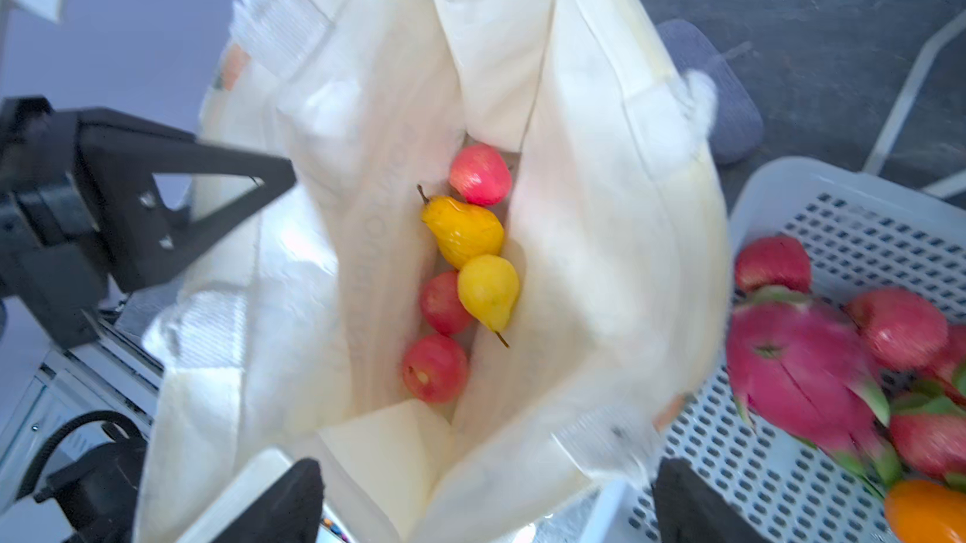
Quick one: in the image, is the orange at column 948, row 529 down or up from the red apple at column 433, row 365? Down.
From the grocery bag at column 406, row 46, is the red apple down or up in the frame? Down.
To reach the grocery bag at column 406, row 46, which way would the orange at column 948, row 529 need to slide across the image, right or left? Left.
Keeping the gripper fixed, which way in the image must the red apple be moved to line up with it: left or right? Right.
